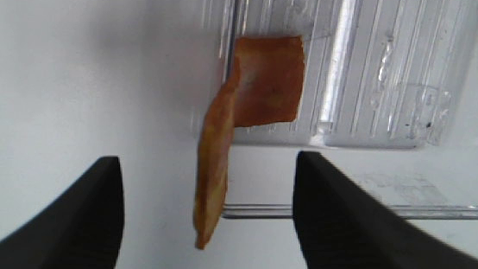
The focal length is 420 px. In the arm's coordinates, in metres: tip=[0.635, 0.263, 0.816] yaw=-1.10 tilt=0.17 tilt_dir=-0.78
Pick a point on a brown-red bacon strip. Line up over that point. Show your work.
Brown-red bacon strip: pixel (265, 80)
Where the gripper would land: (205, 184)
Gap right in the picture ≈ 0.042 m
Gap up in the picture ≈ 0.003 m
Picture right, in the arm's axes = (cos(yaw), sin(yaw)) = (cos(-1.10), sin(-1.10)) = (0.454, -0.891)
Picture up, in the arm's axes = (-sin(yaw), cos(yaw)) = (0.891, 0.454)
Move = gap right · picture right + gap up · picture up = 0.042 · (0.454, -0.891) + 0.003 · (0.891, 0.454) = (0.022, -0.036) m
Goal = tip + move = (0.635, 0.263) + (0.022, -0.036) = (0.657, 0.227) m
Distance to move = √(0.022² + (-0.036)²) = 0.042 m
Already lined up (within 0.02 m)? 0.042 ≥ 0.02, so no
